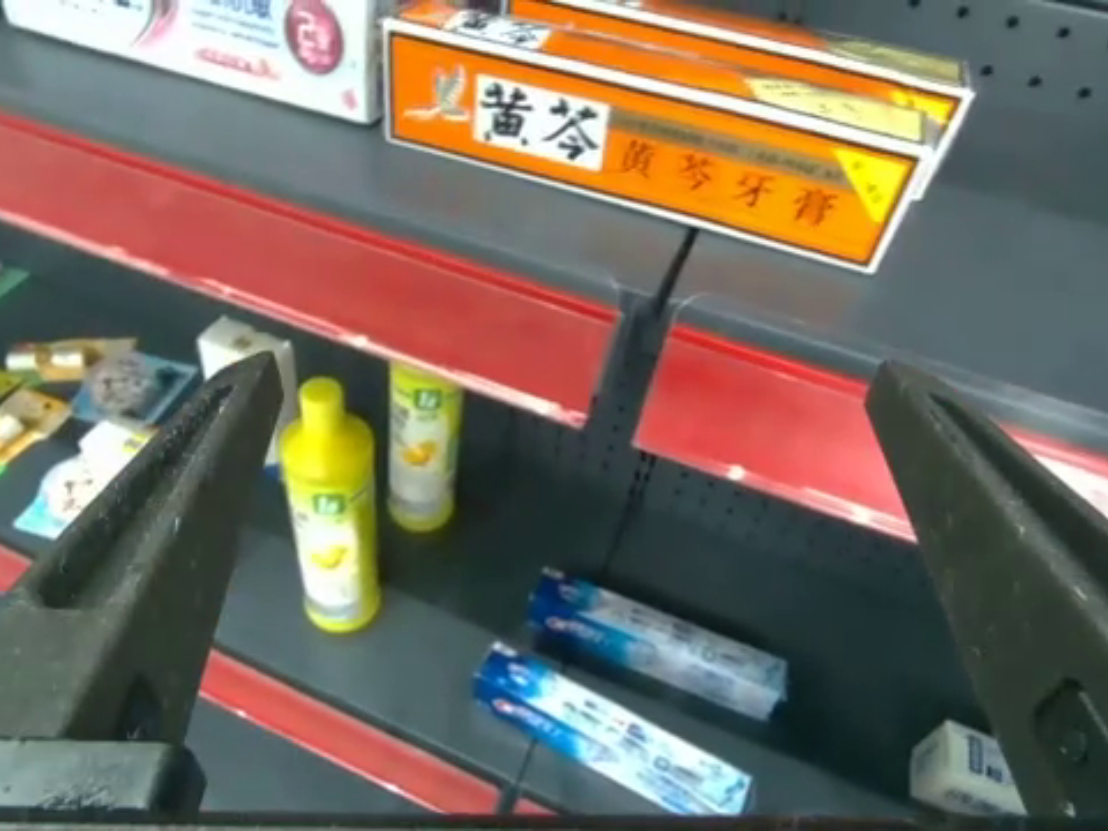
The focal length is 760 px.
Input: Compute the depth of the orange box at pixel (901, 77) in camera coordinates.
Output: 288 mm.
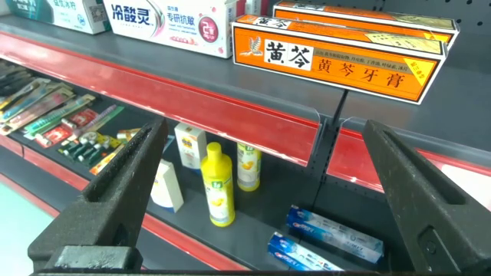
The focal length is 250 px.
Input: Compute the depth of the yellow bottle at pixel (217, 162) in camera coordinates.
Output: 462 mm.
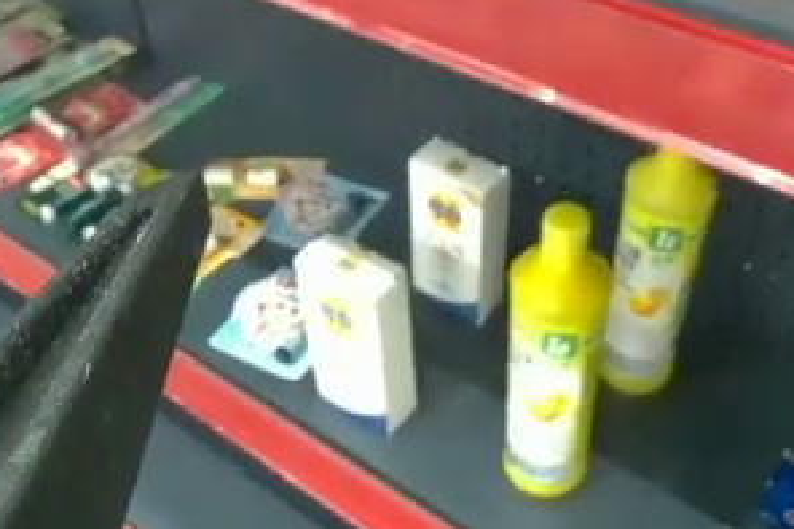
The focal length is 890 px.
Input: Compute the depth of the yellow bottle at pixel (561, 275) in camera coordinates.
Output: 493 mm.
